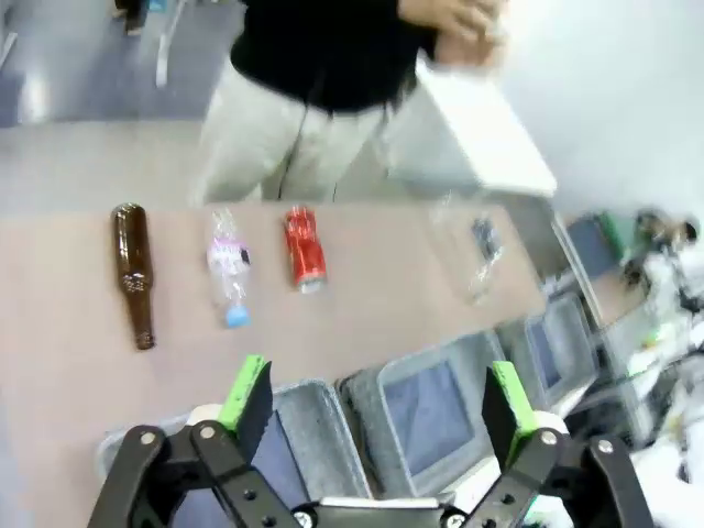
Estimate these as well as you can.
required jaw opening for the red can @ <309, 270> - 5 cm.
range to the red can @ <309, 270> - 61 cm.
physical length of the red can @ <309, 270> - 14 cm.
